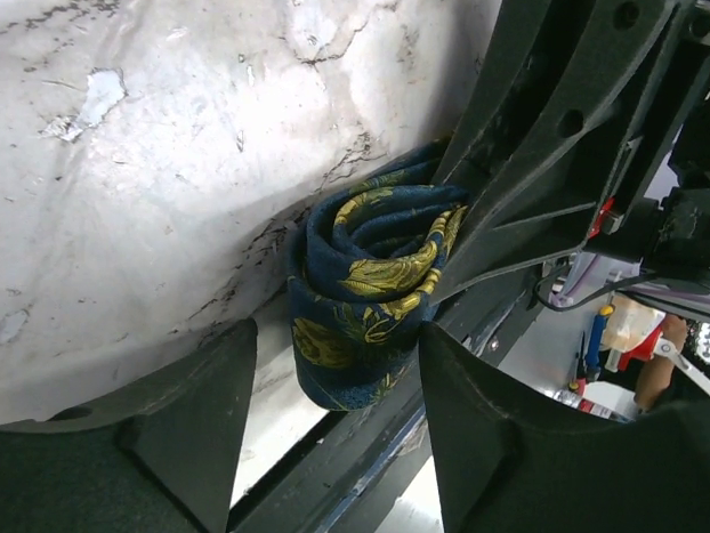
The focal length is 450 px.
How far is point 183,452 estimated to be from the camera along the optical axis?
0.281 feet

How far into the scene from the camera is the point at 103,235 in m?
0.106

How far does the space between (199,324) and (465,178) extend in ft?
0.373

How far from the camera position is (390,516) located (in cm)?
30.8

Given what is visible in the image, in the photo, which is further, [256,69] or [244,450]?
[244,450]

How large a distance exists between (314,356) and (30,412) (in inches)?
2.83

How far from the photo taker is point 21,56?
8.5 cm

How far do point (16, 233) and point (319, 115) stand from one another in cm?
9.1

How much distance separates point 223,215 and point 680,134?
0.239m

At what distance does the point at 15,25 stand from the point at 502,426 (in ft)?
0.360

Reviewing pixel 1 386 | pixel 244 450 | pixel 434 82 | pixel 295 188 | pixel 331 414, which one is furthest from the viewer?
pixel 331 414

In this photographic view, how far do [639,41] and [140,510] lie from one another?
0.557 ft

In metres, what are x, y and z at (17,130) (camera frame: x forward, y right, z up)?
(0.088, -0.066, 0.027)

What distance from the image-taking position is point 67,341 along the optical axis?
107mm

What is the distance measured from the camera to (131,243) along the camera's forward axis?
0.112m

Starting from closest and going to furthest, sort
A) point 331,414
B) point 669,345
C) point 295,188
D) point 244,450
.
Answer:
point 295,188 → point 244,450 → point 331,414 → point 669,345

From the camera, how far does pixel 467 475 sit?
82 millimetres

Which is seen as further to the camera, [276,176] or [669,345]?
[669,345]

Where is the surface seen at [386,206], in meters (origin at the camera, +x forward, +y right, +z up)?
(0.159, 0.011, 0.021)

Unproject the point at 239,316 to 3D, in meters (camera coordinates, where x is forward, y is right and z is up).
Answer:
(0.147, -0.038, -0.017)

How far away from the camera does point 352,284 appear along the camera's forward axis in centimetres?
12.4

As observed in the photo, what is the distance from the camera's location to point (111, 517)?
0.064m

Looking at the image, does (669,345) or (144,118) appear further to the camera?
(669,345)
